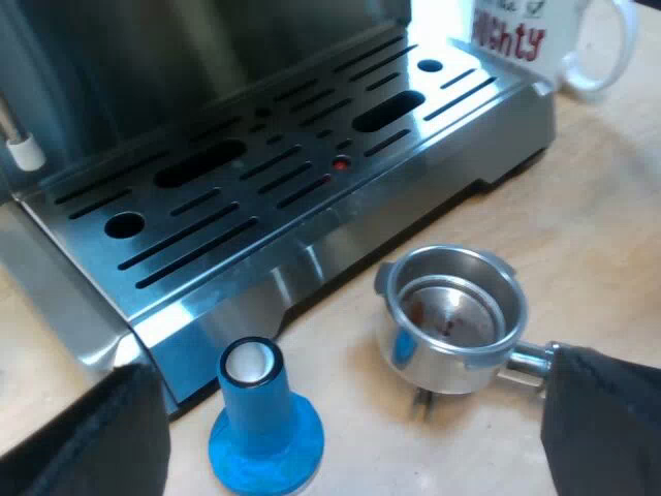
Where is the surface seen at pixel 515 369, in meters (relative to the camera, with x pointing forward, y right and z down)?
(0.273, 0.077, 0.046)

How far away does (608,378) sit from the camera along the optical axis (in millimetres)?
100

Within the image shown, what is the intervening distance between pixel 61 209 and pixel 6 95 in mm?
57

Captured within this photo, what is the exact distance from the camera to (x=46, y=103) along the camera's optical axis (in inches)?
11.93

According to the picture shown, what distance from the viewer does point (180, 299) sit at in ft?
0.886

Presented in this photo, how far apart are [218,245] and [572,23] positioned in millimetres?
309

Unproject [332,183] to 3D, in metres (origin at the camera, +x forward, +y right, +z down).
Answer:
(0.324, -0.004, -0.042)

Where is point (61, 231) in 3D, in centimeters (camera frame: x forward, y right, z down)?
(29.9, -13.2, -1.5)

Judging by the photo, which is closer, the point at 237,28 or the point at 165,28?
the point at 165,28

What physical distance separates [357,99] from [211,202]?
0.121 metres

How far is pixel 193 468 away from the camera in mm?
275

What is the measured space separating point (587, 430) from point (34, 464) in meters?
0.082

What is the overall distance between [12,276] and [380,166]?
0.610 ft

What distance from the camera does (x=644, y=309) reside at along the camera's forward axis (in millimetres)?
335

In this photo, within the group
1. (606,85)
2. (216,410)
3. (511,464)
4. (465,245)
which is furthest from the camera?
(606,85)

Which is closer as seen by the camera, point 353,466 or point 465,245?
point 353,466

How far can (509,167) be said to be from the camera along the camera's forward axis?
391 millimetres

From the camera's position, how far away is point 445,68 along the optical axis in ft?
1.321

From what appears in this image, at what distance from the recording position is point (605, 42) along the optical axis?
54.2 centimetres

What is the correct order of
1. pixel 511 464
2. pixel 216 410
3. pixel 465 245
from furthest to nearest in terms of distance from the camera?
1. pixel 465 245
2. pixel 216 410
3. pixel 511 464

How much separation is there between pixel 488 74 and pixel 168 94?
0.195 meters

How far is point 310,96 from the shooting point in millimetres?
383

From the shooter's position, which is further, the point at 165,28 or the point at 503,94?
the point at 503,94
